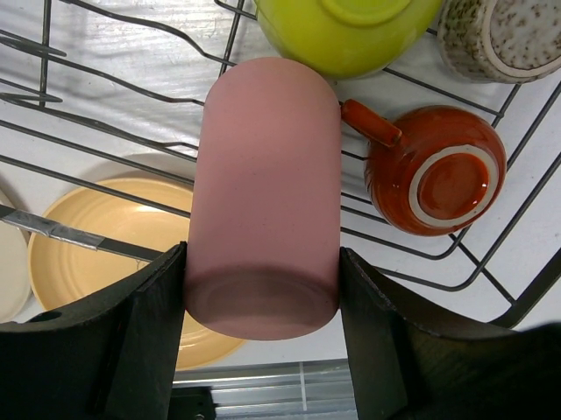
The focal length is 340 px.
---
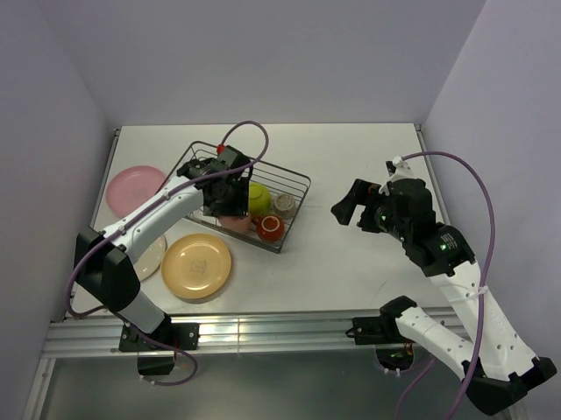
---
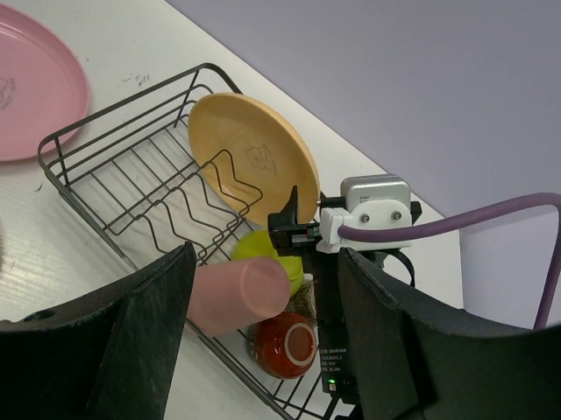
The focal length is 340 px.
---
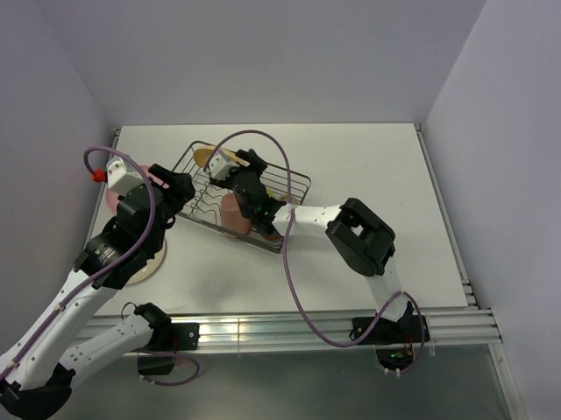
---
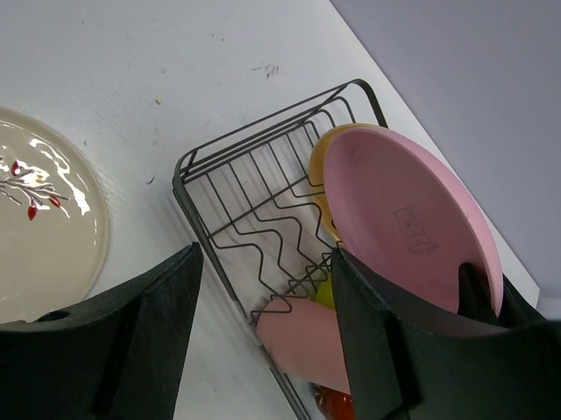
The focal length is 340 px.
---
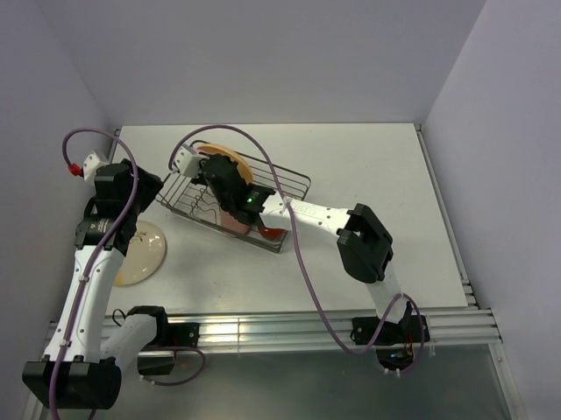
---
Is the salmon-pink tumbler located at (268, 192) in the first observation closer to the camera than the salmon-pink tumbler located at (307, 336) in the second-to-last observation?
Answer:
Yes
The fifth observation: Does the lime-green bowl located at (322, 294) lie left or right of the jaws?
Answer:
Right
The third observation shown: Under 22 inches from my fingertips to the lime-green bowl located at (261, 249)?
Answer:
Yes
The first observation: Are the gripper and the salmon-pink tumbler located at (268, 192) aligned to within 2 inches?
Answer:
Yes
